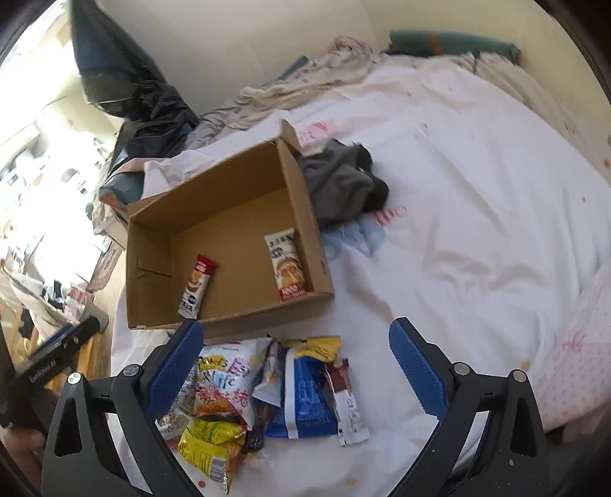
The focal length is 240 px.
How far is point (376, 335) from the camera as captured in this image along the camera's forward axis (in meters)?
0.227

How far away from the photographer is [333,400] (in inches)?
7.32

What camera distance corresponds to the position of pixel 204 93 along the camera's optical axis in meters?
1.297

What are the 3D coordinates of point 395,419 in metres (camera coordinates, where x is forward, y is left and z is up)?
(0.166, -0.094, -0.155)

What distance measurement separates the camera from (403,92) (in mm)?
504

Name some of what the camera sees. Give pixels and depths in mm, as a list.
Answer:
- white sheet [477,214]: 234 mm
- grey cloth [340,183]: 320 mm
- cardboard box [229,244]: 354 mm

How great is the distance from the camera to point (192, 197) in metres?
0.317

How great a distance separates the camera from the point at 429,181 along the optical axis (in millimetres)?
300

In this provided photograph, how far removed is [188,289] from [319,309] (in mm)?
210

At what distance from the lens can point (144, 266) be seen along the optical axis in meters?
0.328

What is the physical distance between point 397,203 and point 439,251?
98 millimetres

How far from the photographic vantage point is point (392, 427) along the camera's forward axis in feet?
0.531

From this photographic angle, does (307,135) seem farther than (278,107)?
No

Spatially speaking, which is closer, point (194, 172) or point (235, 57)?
point (194, 172)

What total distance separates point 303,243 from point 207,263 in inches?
7.80

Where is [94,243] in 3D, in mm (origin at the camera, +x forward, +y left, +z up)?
(2071, 2431, 133)

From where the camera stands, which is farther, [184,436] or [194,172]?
[194,172]

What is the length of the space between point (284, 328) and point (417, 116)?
522mm
